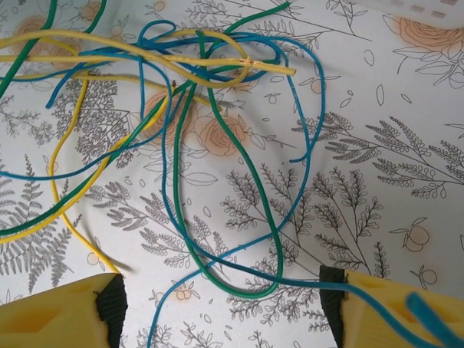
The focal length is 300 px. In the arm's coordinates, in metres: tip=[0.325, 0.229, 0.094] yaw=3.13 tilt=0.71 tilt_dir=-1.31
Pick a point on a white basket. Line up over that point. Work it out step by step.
White basket: at (437, 7)
Spot straight below the gripper: (251, 269)
Offset right in the image ≈ 0.100 m
Offset up in the image ≈ 0.125 m
Image right, in the arm's axes = (cos(yaw), sin(yaw)) = (cos(3.13), sin(3.13)) = (-1.000, 0.012)
Image up, in the arm's axes = (-sin(yaw), cos(yaw)) = (-0.012, -1.000)
Move = offset right × image right + offset up × image up = 0.100 × (-1.000, 0.012) + 0.125 × (-0.012, -1.000) = (-0.102, -0.124) m
Target = tip + move = (0.325, 0.229) + (-0.102, -0.124) = (0.223, 0.105) m
Distance to move = √((-0.102)² + (-0.124)²) = 0.161 m
Lined up already (within 0.02 m)? 0.161 ≥ 0.02, so no
